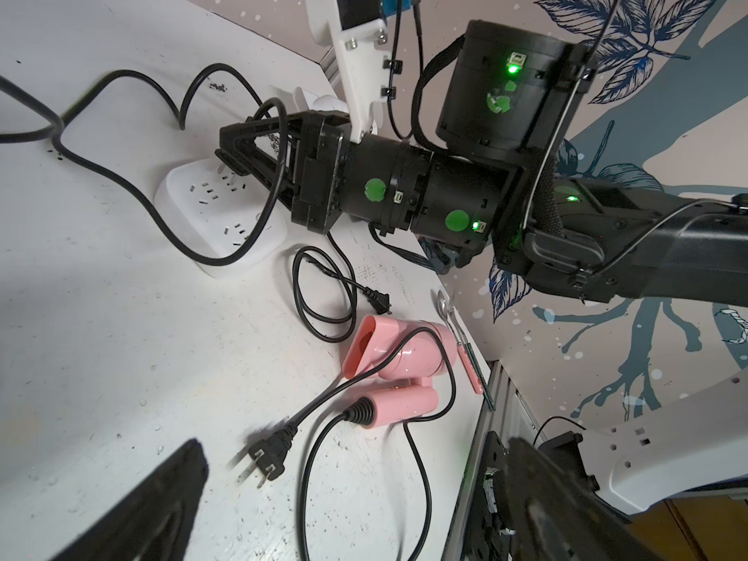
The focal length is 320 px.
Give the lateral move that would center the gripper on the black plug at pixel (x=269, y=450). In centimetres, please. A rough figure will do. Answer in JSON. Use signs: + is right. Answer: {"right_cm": -6}
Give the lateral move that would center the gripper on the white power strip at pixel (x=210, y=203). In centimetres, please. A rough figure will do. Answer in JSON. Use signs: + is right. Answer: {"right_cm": -12}
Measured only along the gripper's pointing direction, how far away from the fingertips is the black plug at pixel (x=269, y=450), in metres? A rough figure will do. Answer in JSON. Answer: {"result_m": 0.09}
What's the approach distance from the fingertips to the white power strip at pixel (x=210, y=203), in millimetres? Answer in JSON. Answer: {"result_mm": 203}
